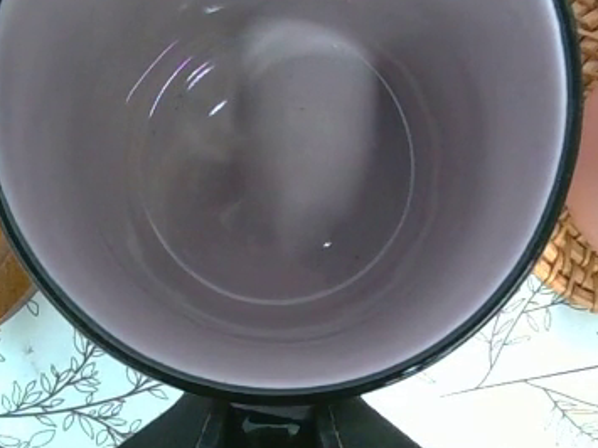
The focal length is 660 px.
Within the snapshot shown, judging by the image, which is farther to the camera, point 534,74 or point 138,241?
point 138,241

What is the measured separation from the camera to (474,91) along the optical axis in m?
0.12

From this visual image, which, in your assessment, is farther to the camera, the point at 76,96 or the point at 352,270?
the point at 352,270

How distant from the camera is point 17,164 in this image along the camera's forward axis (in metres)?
0.10

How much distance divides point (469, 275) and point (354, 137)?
5.2 centimetres

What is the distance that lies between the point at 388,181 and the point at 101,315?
72mm

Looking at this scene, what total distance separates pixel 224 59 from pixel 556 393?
0.14 meters

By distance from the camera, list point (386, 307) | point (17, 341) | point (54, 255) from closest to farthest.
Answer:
point (54, 255), point (386, 307), point (17, 341)

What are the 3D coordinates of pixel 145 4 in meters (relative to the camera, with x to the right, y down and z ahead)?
(-0.028, -0.040, 0.122)

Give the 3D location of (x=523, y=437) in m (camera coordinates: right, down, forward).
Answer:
(0.068, 0.065, 0.195)

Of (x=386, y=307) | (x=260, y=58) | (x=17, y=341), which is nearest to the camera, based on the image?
(x=386, y=307)

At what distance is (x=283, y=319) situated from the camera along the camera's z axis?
13.3 centimetres

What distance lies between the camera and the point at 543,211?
0.10 m

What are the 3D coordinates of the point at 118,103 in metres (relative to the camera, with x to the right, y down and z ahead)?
(-0.035, -0.023, 0.128)

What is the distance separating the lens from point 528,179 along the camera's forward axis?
0.10 meters

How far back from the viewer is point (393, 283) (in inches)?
5.11

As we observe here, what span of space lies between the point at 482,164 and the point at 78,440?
141 millimetres

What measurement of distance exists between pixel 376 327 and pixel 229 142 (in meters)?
0.06

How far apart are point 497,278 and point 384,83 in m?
0.06

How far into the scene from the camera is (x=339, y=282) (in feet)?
0.46

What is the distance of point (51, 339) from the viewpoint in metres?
0.19

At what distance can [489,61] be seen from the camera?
113 millimetres

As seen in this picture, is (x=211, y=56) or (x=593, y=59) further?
(x=593, y=59)
